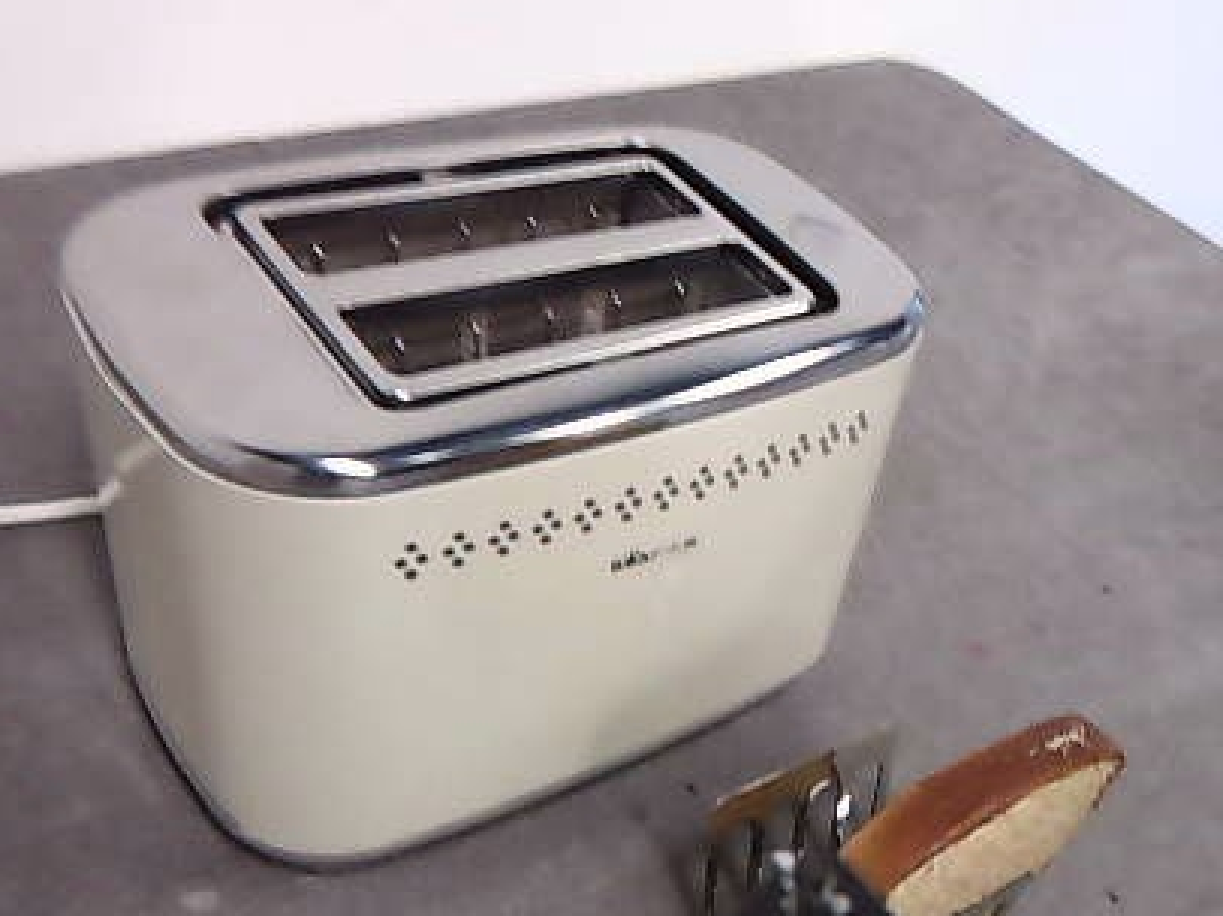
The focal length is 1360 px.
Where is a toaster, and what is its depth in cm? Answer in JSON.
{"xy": [492, 438], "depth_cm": 35.5}
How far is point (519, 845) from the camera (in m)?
0.483
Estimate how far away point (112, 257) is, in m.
0.377
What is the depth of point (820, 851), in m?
0.502
